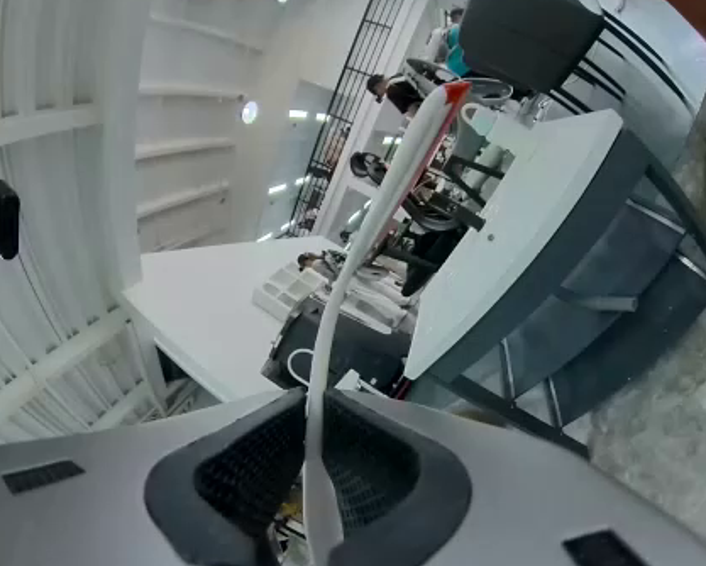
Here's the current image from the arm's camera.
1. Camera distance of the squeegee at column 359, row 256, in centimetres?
~11.1 centimetres.
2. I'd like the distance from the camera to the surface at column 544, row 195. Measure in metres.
~0.430 metres.
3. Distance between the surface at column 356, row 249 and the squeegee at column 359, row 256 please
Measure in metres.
~0.003 metres.
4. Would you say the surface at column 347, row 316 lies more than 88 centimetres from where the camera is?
Yes.
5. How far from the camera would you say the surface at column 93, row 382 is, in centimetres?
~192.7 centimetres.
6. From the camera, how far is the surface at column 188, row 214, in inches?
~225.6 inches.
